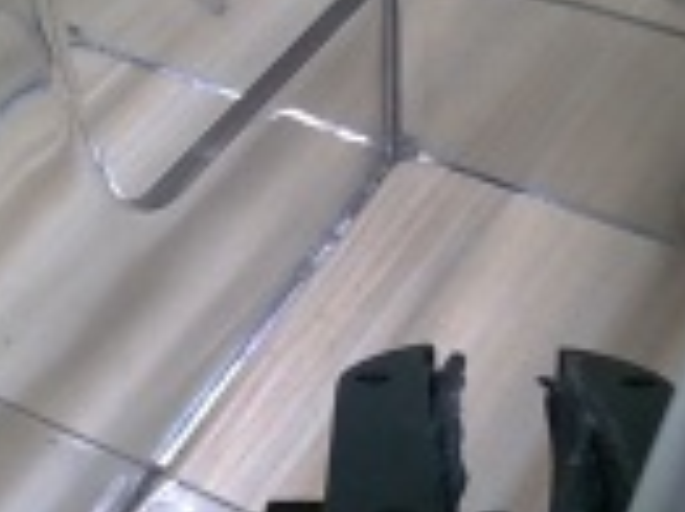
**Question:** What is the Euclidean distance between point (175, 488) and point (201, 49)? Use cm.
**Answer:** About 10.5 centimeters

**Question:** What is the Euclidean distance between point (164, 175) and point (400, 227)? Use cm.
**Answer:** About 4.7 centimeters

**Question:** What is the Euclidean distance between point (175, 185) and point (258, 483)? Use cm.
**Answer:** About 6.8 centimeters

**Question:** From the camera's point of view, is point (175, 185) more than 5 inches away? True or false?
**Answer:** True

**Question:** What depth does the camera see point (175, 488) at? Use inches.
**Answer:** About 6.9 inches

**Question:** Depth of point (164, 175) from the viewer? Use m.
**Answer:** About 0.222 meters

